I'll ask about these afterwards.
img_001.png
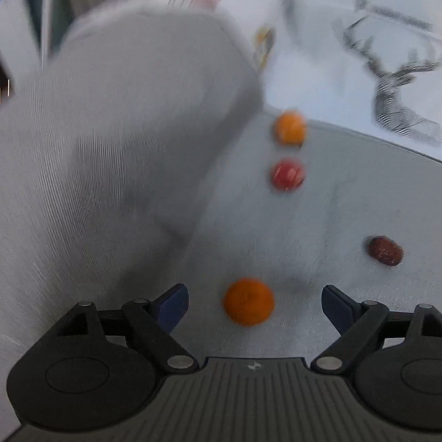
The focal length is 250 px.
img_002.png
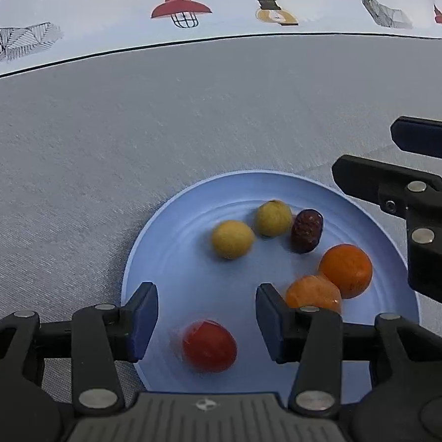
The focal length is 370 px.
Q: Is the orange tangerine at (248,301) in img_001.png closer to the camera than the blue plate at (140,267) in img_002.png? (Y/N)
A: Y
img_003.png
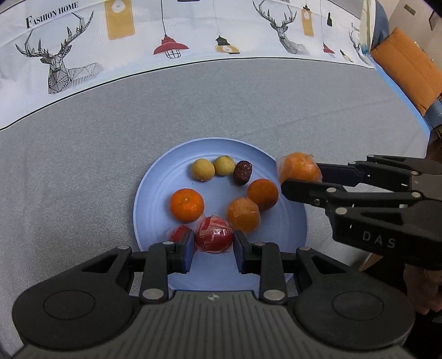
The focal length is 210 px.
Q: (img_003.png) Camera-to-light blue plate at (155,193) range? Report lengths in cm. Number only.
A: 22.7
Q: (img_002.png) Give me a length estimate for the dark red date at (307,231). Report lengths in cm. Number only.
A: 3.4
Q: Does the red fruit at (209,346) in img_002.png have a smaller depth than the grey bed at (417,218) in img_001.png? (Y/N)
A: Y
